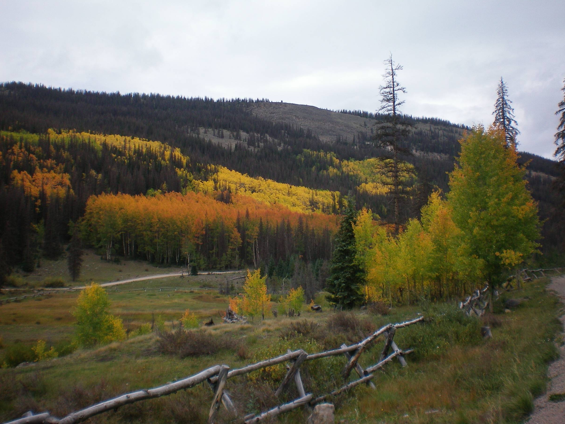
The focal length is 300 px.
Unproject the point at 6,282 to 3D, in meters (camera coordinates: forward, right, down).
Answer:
(53.56, -49.11, 12.57)

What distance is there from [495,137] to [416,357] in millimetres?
13629

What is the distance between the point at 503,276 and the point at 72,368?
72.0ft

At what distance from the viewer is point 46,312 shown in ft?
126

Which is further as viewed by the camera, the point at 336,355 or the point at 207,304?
the point at 207,304

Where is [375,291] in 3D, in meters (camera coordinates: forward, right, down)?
(30.20, 9.42, 8.09)

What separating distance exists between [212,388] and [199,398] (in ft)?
6.75

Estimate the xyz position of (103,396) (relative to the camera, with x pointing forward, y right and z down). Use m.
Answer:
(7.95, -4.74, 4.88)

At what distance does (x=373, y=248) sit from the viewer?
2828 cm

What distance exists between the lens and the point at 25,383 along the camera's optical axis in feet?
32.2

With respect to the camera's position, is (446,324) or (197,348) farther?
(197,348)

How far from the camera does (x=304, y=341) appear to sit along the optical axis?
38.3 ft

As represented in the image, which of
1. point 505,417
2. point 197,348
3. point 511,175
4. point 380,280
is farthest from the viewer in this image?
point 380,280

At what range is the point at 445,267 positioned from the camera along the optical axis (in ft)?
73.6

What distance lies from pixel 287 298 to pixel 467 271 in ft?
117

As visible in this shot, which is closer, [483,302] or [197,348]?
[197,348]

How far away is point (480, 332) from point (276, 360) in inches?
320

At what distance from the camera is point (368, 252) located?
27.2m

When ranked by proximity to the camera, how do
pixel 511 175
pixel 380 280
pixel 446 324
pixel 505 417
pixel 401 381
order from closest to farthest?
pixel 505 417 < pixel 401 381 < pixel 446 324 < pixel 511 175 < pixel 380 280

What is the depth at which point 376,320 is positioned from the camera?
16790 millimetres

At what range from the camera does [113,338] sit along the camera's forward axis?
27.2 meters

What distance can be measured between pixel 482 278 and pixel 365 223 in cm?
1255

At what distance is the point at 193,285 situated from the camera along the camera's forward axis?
64992mm
